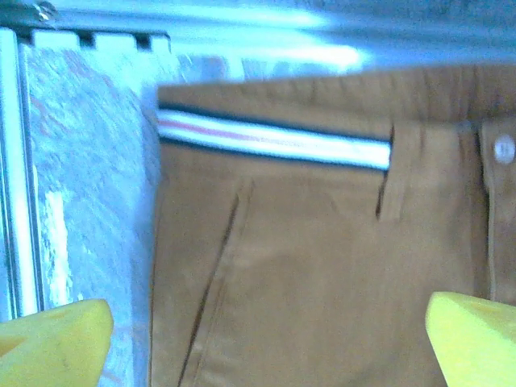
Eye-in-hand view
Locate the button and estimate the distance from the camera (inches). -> (504, 148), 9 in
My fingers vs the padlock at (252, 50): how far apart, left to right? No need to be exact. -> not in frame
